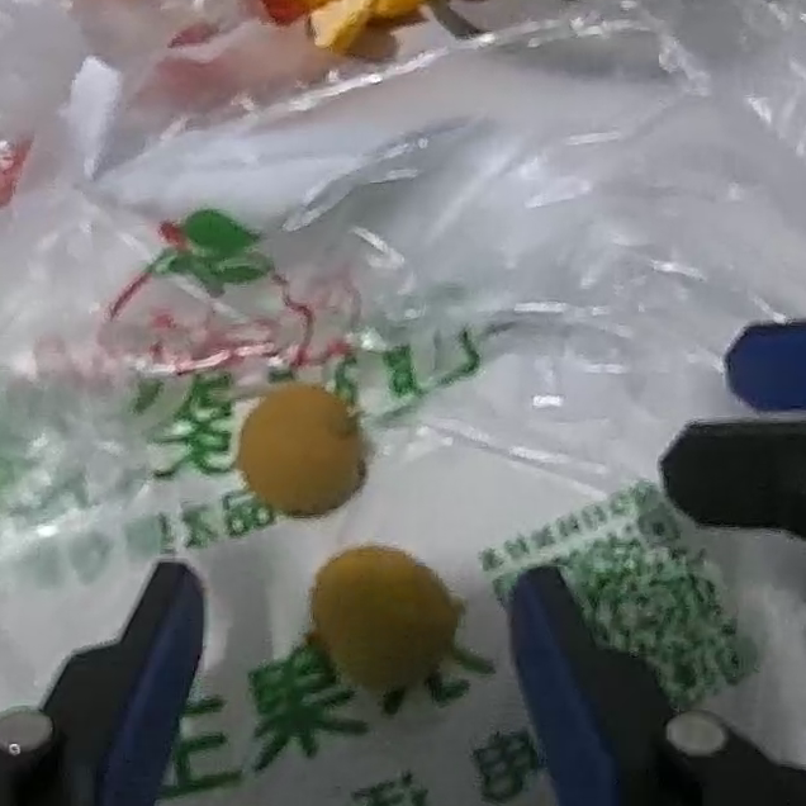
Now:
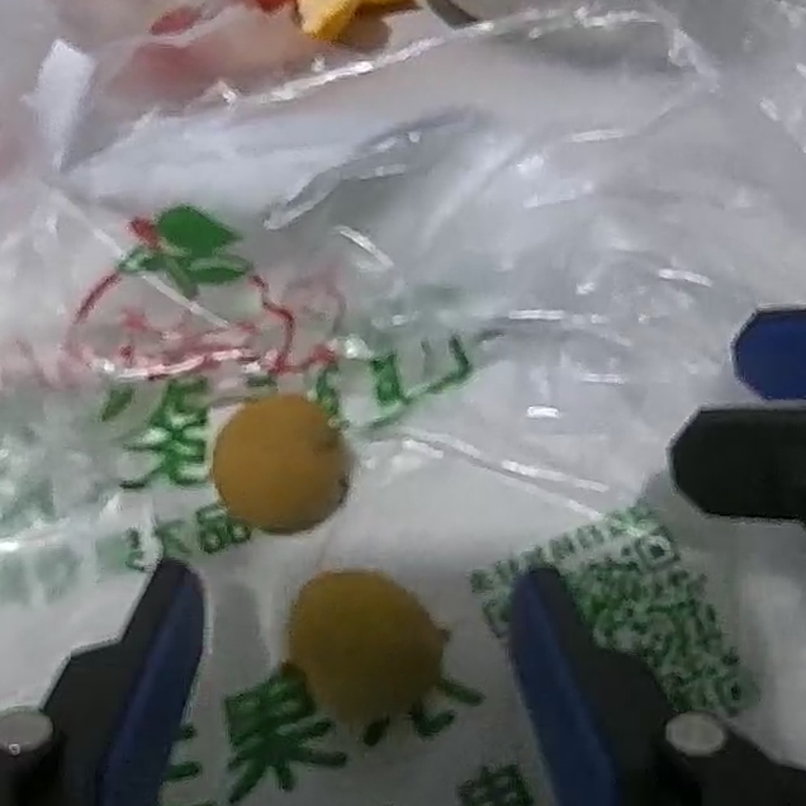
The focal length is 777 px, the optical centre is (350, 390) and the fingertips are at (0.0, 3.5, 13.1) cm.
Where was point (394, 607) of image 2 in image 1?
[410, 583]
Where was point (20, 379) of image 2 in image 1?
[56, 375]
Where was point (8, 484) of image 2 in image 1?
[44, 474]
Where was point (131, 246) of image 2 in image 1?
[159, 249]
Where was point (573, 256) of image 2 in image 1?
[574, 254]
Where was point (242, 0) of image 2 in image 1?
[257, 15]
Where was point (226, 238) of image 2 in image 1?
[248, 240]
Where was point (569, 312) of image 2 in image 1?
[572, 304]
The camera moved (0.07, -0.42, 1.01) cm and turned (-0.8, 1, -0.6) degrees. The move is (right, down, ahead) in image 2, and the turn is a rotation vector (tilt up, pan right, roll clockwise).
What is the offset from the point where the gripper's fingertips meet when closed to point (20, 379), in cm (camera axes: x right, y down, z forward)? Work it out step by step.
In image 1: (56, 375)
Lens distortion: too large to triangulate
Estimated depth ≈ 15.2 cm
Right of the camera ≈ -6.9 cm
Down from the camera ≈ -0.2 cm
From the fingertips = (right, down, depth) − fingertips = (-6.9, -0.2, 15.2) − (0.0, 3.5, 13.1) = (-6.9, -3.7, 2.1) cm
Between the fingers? no
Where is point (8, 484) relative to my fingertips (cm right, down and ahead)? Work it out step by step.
In image 1: (44, 474)
Lens distortion: too large to triangulate
Estimated depth ≈ 15.7 cm
Right of the camera ≈ -7.5 cm
Down from the camera ≈ 2.0 cm
From the fingertips = (right, down, depth) − fingertips = (-7.5, 2.0, 15.7) − (0.0, 3.5, 13.1) = (-7.5, -1.5, 2.6) cm
Between the fingers? no
